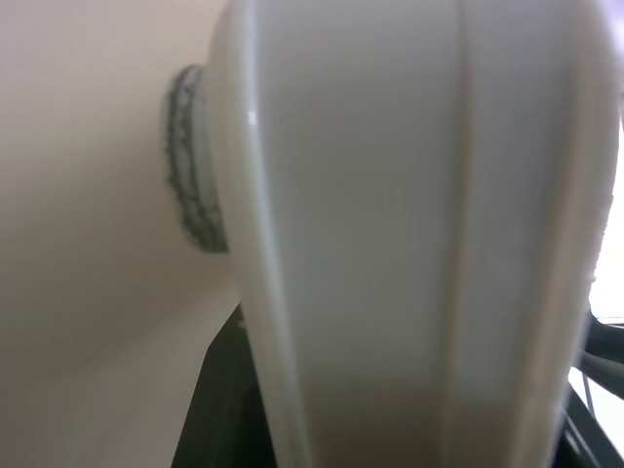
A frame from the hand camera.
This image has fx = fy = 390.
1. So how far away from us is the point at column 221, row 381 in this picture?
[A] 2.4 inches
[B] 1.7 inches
A
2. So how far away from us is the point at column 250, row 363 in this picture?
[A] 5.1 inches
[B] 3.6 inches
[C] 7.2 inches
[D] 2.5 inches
D
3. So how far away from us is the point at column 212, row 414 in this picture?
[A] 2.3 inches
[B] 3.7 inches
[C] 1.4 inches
A
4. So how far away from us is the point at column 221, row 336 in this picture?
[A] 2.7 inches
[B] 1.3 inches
A
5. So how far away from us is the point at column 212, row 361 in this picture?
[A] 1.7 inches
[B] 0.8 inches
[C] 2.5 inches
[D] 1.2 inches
C
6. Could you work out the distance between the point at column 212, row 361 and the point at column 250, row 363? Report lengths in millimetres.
7 millimetres
